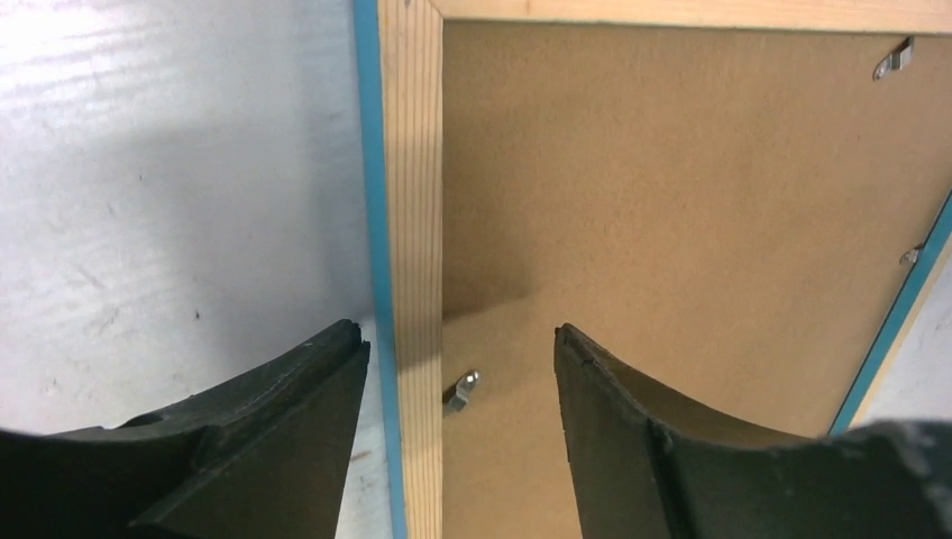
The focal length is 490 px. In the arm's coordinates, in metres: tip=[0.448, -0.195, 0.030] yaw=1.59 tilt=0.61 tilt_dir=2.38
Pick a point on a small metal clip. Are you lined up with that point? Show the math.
Small metal clip: at (897, 58)
Where the gripper would land, going straight down: (446, 317)
Error right in the picture: about 0.198 m
Error up in the picture: about 0.072 m
Picture right, in the arm's axes = (cos(yaw), sin(yaw)) = (cos(1.59), sin(1.59)) = (-0.019, 1.000)
Picture up, in the arm's axes = (-sin(yaw), cos(yaw)) = (-1.000, -0.019)
Move = error right * picture right + error up * picture up = 0.198 * (-0.019, 1.000) + 0.072 * (-1.000, -0.019) = (-0.076, 0.197) m
Goal = tip + move = (0.448, -0.195) + (-0.076, 0.197) = (0.372, 0.002) m
Distance to move = sqrt((-0.076)^2 + 0.197^2) = 0.211 m
Lined up (within 0.02 m)? 0.211 >= 0.02, so no
